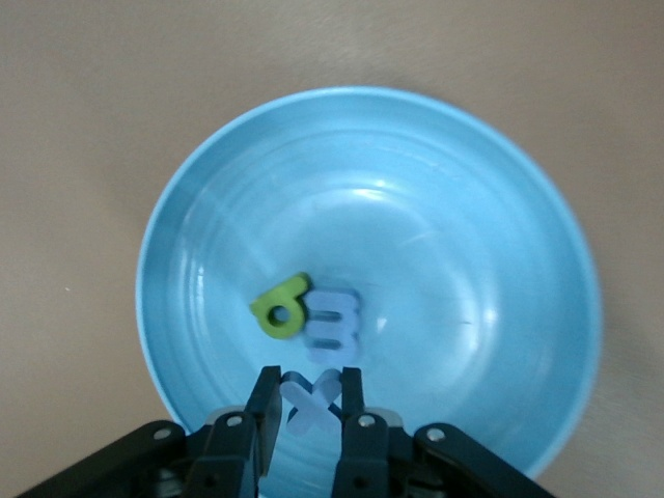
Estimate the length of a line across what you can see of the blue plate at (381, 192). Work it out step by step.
Actual span ≈ 19.0 cm
Edges: (145, 240), (600, 301)
Apparent span = √((600 - 145)² + (301 - 240)²) = 459 px
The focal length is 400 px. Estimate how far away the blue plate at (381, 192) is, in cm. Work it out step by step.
Depth = focal length × actual span / apparent span = 400 × 19.0 / 459 = 16.6 cm
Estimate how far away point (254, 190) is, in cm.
18.6
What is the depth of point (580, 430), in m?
0.188
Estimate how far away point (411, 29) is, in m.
0.169
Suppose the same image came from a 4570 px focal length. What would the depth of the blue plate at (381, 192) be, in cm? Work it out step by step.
Depth = focal length × actual span / apparent span = 4570 × 19.0 / 459 = 189.2 cm
